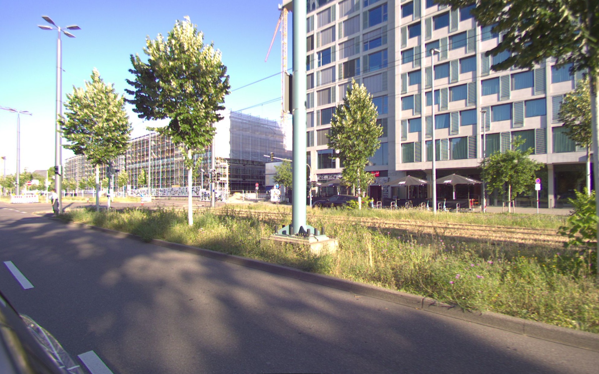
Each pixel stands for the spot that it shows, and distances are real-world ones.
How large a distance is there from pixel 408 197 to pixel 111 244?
120 feet

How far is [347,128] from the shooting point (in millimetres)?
17853

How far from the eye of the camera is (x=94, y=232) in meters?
11.6

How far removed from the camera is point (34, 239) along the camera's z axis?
34.0 feet

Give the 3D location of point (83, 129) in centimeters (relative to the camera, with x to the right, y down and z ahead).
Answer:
(-1190, -307, 1751)

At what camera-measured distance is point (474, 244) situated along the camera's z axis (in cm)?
680

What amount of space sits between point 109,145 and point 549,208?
1477 inches

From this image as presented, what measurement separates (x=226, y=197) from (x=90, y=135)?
39.4m

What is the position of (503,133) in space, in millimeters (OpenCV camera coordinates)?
(20999, -5107, 31313)

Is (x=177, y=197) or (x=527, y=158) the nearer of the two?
(x=527, y=158)

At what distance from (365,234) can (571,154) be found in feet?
101

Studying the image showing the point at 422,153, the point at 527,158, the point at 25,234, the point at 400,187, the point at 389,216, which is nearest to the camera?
the point at 25,234

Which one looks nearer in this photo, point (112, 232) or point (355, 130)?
point (112, 232)

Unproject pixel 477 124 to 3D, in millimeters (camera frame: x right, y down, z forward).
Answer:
(19199, -6269, 32765)

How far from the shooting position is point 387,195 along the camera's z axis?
41780 mm

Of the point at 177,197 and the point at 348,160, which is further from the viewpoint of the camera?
the point at 177,197

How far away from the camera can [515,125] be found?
3062 centimetres

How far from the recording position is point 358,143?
17.9 m

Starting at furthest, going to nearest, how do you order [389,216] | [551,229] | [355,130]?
[355,130] → [389,216] → [551,229]

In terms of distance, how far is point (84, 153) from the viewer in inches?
639

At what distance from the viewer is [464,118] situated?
34180mm

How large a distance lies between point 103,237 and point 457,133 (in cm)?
3463

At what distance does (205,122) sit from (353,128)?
10.3 metres
